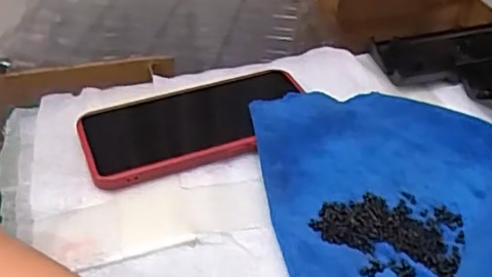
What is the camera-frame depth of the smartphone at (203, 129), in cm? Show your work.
Edges: (80, 147), (302, 91)
Real size across the line of sight ≈ 16.4 cm
Apparent size = sqrt((302 - 80)^2 + (147 - 91)^2) = 229 px
Focal length ≈ 600 px
Distance = focal length * real size / apparent size = 600 * 16.4 / 229 = 43.0 cm
